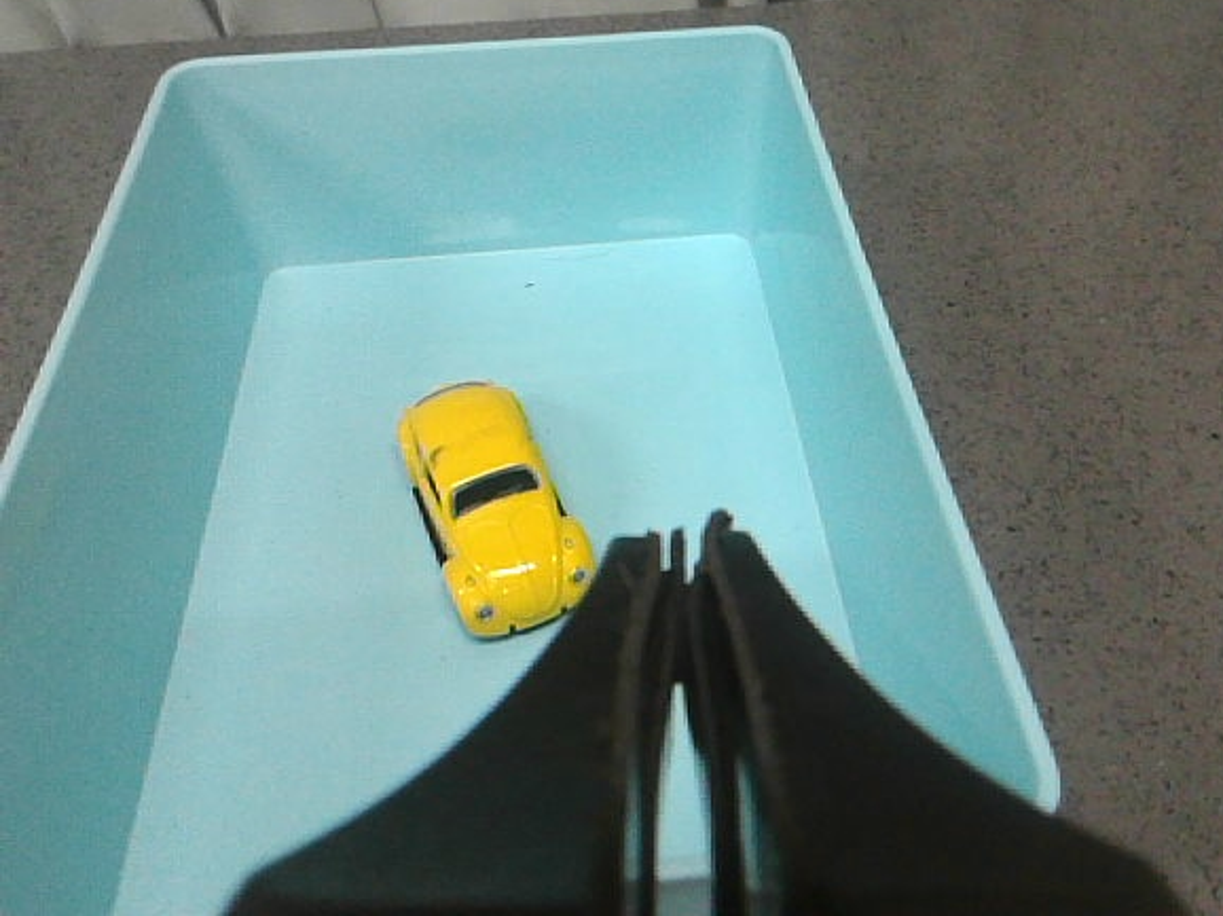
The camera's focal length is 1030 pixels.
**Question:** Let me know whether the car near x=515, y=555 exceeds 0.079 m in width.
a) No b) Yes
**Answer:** a

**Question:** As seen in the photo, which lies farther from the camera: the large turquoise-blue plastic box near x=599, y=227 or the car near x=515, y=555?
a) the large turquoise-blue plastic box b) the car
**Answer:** a

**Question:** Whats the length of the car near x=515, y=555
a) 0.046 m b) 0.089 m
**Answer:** b

